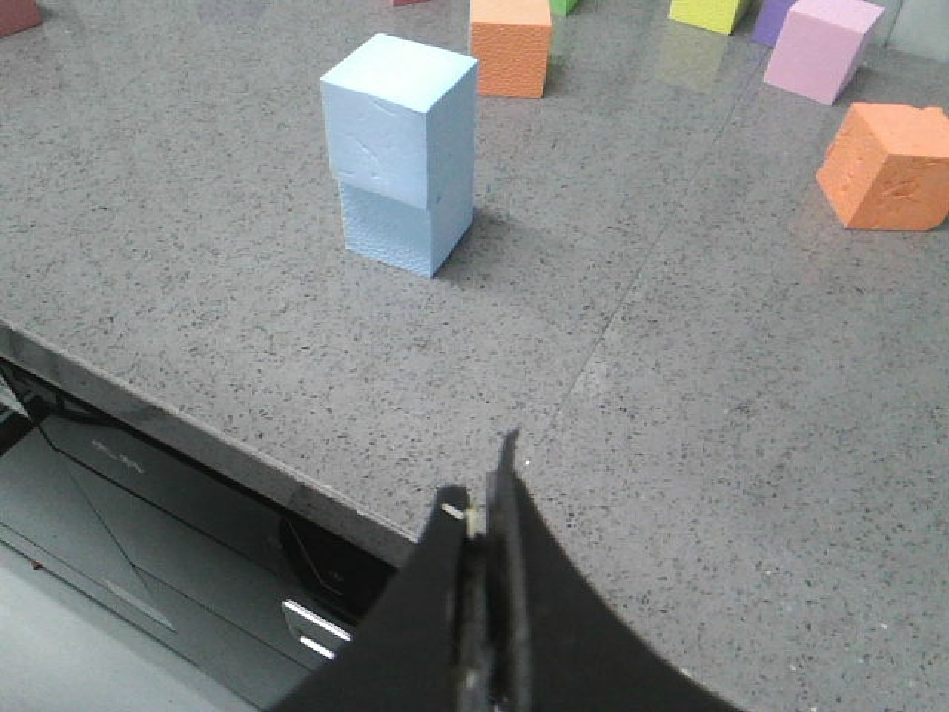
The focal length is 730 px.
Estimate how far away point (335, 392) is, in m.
0.38
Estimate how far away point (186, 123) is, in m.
0.54
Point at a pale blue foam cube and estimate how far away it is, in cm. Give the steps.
Pixel: (401, 97)
Edge pixels: (395, 200), (401, 40)
Span in the image = √((401 − 395)² + (200 − 40)²) = 160 px
Actual span ≈ 8.3 cm
Distance from the camera = focal length × actual span ÷ span in the image = 730 × 8.3 ÷ 160 = 37.9 cm
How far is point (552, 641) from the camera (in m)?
0.07
